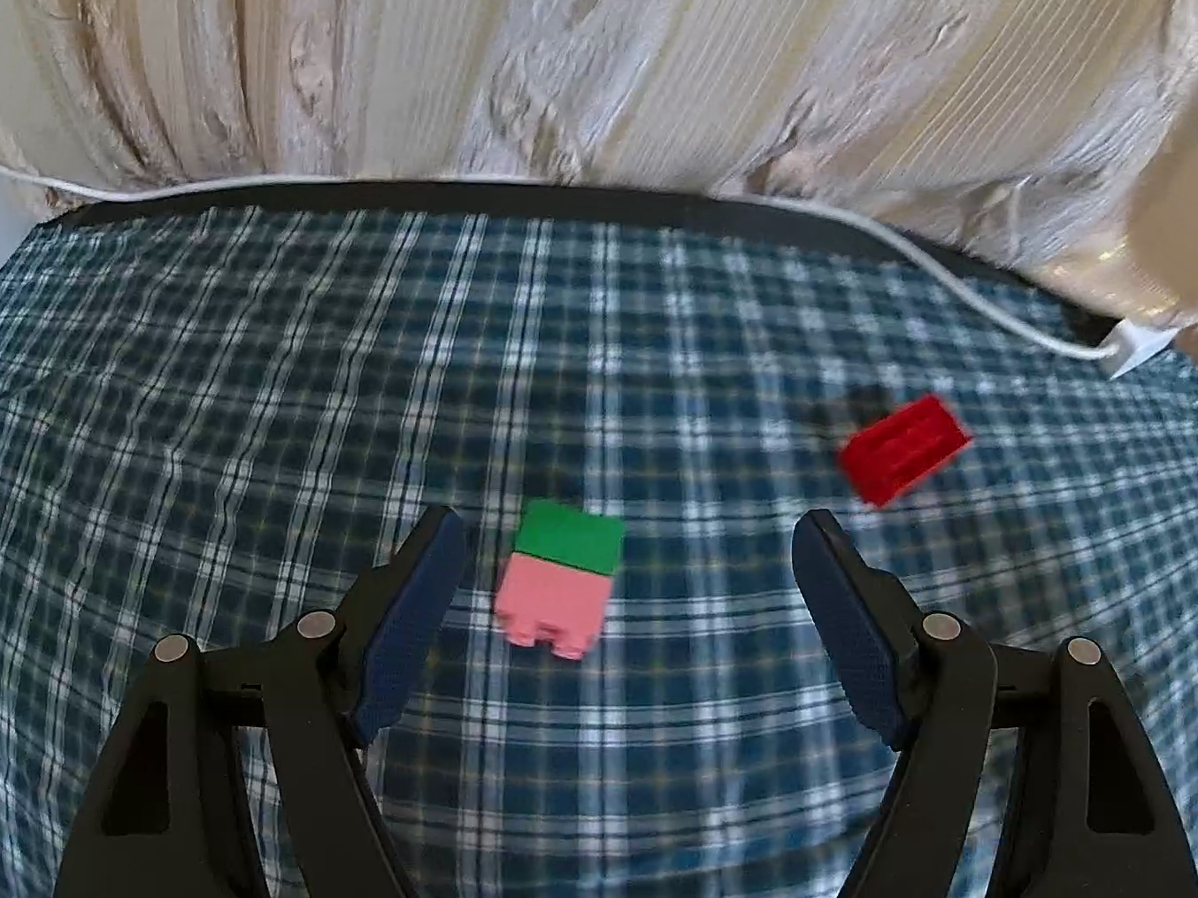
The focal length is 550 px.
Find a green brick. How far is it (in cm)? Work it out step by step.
Pixel: (557, 533)
Edges: (521, 523), (619, 550)
Apparent size = √((619 − 521)² + (550 − 523)²) = 102 px
True size ≈ 3.1 cm
Depth = focal length × true size / apparent size = 550 × 3.1 / 102 = 16.7 cm
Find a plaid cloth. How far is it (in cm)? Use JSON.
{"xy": [188, 422], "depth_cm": 18.8}
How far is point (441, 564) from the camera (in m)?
0.093
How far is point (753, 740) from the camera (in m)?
0.149
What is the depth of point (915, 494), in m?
0.223
